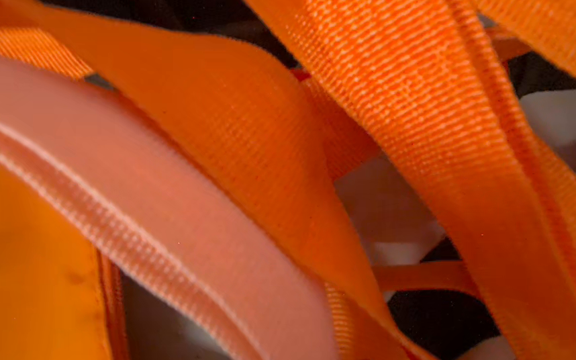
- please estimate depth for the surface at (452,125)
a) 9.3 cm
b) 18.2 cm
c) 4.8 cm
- a)
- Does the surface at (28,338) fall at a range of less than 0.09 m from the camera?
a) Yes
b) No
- b)
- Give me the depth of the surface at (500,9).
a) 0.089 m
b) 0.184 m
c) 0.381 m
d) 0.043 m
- a)
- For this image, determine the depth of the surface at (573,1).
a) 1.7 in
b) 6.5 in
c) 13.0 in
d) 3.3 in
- d)
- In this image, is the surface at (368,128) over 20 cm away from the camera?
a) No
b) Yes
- a)
